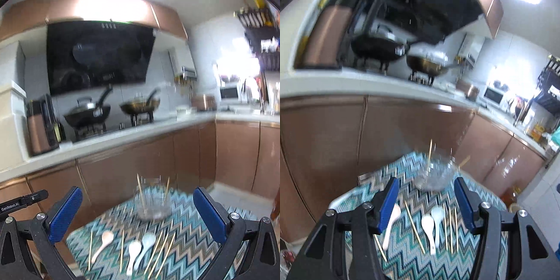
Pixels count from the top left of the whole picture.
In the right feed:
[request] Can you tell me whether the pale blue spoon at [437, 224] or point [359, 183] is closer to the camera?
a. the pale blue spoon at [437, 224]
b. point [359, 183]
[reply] a
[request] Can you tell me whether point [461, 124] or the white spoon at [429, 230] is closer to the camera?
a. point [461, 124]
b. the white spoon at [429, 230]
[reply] b
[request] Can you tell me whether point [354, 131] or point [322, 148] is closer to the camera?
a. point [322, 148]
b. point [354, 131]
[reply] a
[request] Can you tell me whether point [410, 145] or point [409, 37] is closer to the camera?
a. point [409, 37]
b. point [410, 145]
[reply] b
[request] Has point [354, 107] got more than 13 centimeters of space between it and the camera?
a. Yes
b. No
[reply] a
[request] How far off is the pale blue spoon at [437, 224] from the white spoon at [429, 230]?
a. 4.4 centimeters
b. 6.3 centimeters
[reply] a
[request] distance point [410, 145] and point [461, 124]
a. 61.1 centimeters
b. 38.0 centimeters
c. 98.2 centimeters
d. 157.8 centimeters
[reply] a
